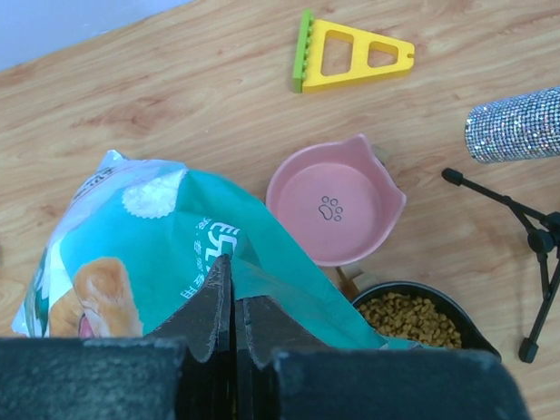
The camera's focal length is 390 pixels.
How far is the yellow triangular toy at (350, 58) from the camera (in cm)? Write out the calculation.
Physical size ≈ 13.2 cm
Opposite edges: (297, 50), (410, 68)
Size in the image = √((410 - 297)² + (68 - 50)²) = 114 px
Distance from the camera = focal length × physical size / size in the image = 390 × 13.2 / 114 = 45.2 cm
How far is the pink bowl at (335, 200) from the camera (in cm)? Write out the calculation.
Physical size ≈ 12.4 cm
Opposite edges: (301, 150), (370, 251)
Size in the image = √((370 - 301)² + (251 - 150)²) = 122 px
Distance from the camera = focal length × physical size / size in the image = 390 × 12.4 / 122 = 39.6 cm
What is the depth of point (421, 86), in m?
0.456
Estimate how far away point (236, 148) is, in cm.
47.5
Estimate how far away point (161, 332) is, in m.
0.082
